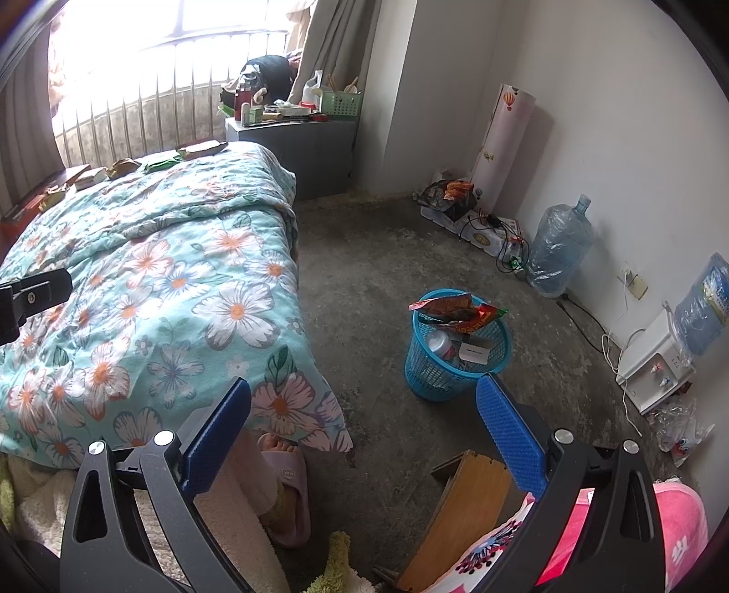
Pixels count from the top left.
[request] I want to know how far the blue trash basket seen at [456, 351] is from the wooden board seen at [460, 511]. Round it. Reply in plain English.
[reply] From the blue trash basket seen at [456, 351] to the wooden board seen at [460, 511] it is 0.34 meters.
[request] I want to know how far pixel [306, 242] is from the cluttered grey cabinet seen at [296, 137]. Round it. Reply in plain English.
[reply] From pixel [306, 242] to the cluttered grey cabinet seen at [296, 137] it is 0.49 meters.
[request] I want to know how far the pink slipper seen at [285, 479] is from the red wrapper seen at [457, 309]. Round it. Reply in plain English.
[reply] From the pink slipper seen at [285, 479] to the red wrapper seen at [457, 309] it is 0.50 meters.
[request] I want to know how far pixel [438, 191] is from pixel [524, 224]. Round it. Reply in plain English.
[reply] From pixel [438, 191] to pixel [524, 224] it is 0.54 meters.
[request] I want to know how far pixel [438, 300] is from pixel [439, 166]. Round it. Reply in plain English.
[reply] From pixel [438, 300] to pixel [439, 166] it is 1.24 meters.
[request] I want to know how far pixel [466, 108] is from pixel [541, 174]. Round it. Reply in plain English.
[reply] From pixel [466, 108] to pixel [541, 174] it is 0.56 meters.
